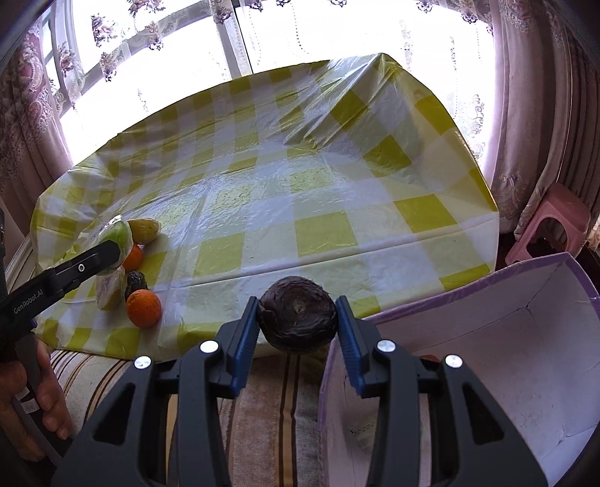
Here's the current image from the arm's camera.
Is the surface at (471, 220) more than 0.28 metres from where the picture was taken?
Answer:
No.
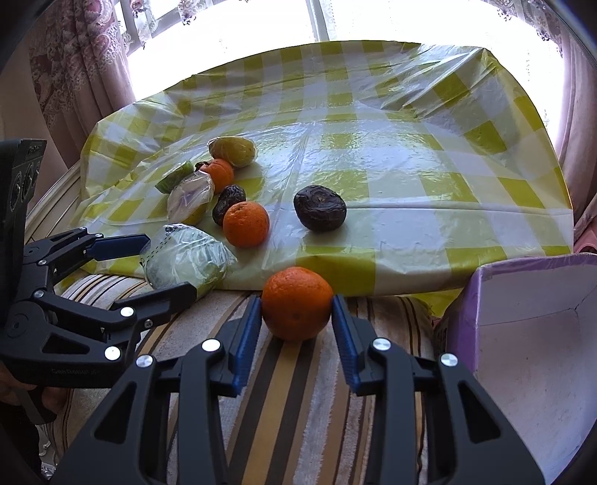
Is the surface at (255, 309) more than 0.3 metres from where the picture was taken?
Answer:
No.
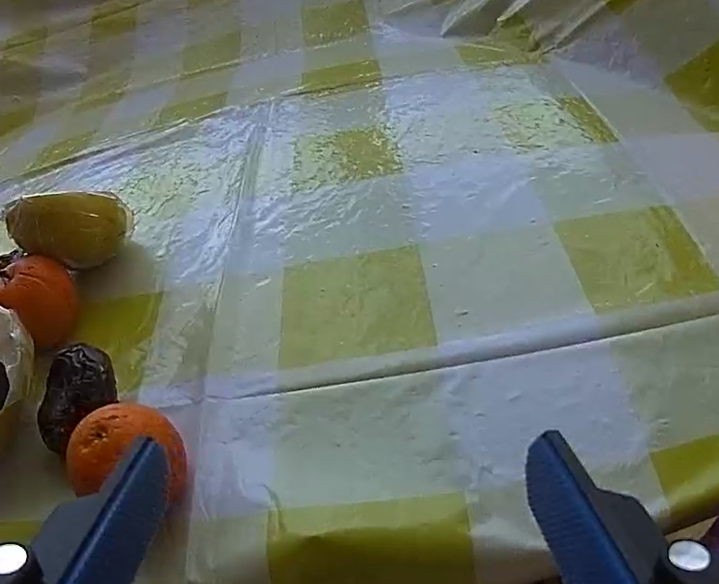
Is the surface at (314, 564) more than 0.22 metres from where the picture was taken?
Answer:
No.
